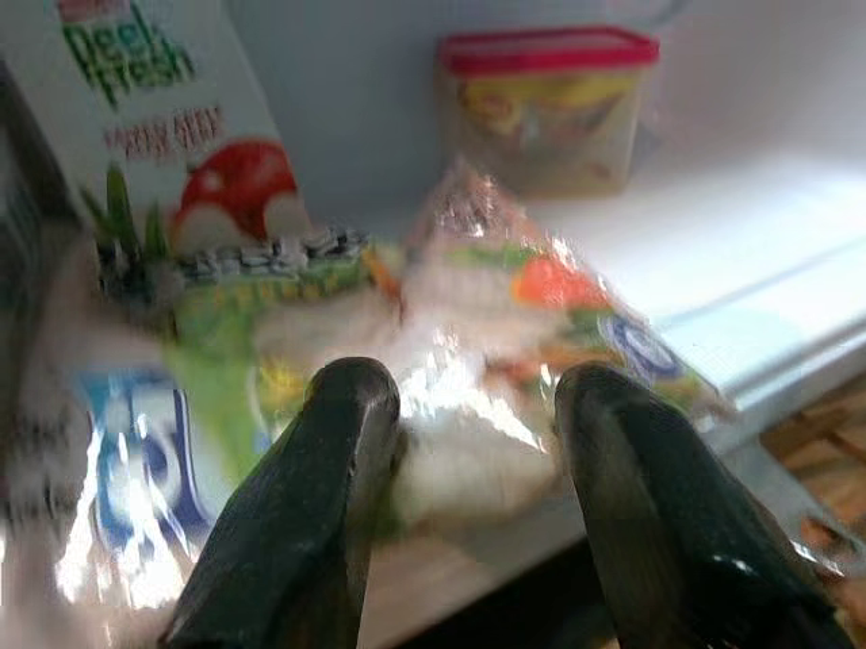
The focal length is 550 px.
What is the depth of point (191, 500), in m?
0.10
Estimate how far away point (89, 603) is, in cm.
9.1
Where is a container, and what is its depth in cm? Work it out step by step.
Location: (539, 102)
Edge pixels: (444, 119), (637, 107)
Span in pixels = √((637 − 444)² + (119 − 107)²) = 193 px
Physical span ≈ 9.6 cm
Depth = focal length × physical span ÷ span in pixels = 550 × 9.6 ÷ 193 = 27.4 cm
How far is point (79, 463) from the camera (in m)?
0.10
